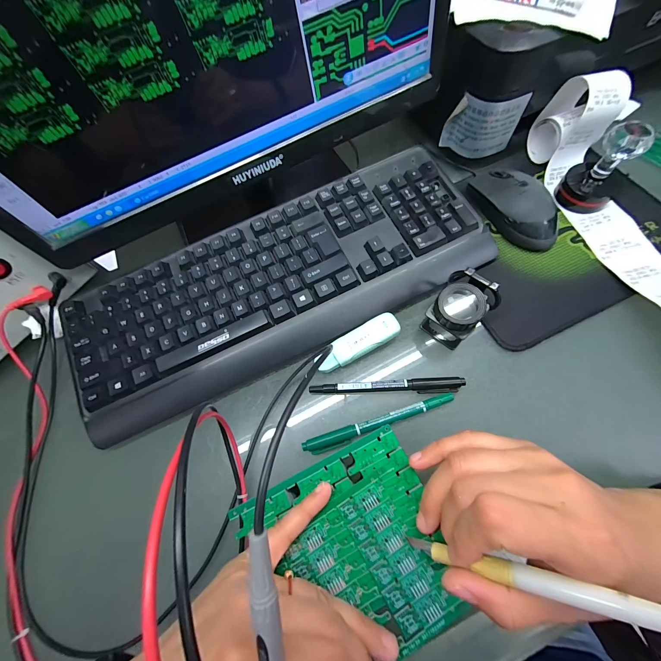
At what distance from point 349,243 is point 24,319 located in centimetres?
34.9

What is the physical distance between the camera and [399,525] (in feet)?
0.596

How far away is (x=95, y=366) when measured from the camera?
0.271 m

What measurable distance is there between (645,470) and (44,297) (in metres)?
0.582

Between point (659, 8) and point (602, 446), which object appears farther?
point (659, 8)

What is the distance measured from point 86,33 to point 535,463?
0.378 m

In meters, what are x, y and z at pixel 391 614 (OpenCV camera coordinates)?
(0.037, 0.169, 0.166)

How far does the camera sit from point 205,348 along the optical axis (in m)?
0.265

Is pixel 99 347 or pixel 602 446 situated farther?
pixel 99 347

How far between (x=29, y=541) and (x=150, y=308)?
0.229 metres

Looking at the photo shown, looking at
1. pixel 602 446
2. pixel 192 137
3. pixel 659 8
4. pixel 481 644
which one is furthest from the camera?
pixel 192 137

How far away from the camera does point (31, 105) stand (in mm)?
194

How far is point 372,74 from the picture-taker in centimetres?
27.2

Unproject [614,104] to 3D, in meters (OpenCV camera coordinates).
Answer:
(0.290, -0.231, 0.286)

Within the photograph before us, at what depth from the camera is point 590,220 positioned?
309 mm

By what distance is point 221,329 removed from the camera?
0.270 metres

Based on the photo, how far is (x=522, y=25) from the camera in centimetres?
25.3

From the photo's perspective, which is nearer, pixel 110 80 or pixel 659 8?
pixel 110 80

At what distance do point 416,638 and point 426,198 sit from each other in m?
0.351

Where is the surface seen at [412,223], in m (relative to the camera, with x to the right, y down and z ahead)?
(0.086, -0.112, 0.292)

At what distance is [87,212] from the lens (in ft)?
0.842

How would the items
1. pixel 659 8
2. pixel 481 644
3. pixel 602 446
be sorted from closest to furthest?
pixel 481 644
pixel 602 446
pixel 659 8

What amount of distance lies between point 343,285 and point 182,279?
165mm
